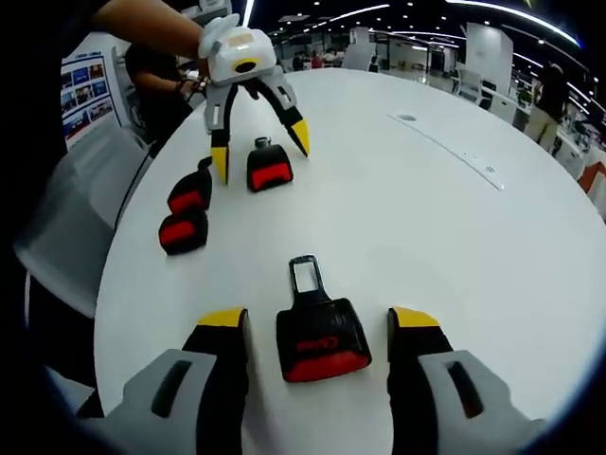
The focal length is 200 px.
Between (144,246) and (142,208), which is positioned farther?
(142,208)

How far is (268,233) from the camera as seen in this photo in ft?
0.606

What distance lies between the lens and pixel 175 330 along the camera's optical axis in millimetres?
122

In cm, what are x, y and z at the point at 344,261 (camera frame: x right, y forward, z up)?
(2.8, 15.6, -3.1)

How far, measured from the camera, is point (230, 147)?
34.2 centimetres

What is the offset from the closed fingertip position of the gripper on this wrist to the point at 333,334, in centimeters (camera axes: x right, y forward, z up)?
(0.8, -4.0, 0.7)

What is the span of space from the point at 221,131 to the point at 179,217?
0.119 m

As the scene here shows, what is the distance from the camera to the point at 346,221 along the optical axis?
18.4cm

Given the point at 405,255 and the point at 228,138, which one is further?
the point at 228,138

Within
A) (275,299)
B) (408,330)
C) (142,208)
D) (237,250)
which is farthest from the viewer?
(142,208)

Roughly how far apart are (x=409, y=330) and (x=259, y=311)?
10.3 centimetres

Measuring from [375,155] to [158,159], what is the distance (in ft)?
1.716

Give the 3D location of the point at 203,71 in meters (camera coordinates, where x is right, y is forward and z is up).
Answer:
(-0.141, 0.181, 0.200)

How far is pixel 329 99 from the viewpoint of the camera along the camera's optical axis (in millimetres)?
495

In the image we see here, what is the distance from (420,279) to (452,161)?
0.217m

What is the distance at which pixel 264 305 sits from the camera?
137mm

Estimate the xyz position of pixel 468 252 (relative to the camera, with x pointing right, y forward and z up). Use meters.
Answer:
(0.146, 0.139, -0.028)

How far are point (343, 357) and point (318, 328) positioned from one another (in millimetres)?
20

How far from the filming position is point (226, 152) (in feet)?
0.752

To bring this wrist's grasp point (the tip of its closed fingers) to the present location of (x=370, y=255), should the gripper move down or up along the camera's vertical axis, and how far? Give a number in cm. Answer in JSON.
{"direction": "up", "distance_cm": 3.5}

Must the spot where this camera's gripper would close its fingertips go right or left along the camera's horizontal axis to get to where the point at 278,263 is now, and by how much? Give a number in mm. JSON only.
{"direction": "left", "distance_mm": 29}

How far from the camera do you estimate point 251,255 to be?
0.170 m

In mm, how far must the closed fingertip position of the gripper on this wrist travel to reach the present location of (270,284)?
43

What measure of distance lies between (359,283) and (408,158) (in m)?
0.200

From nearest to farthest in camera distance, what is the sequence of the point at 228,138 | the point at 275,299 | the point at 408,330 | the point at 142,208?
the point at 408,330, the point at 275,299, the point at 228,138, the point at 142,208

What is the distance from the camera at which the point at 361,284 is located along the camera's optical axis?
140 millimetres

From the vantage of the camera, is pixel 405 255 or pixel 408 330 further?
pixel 405 255
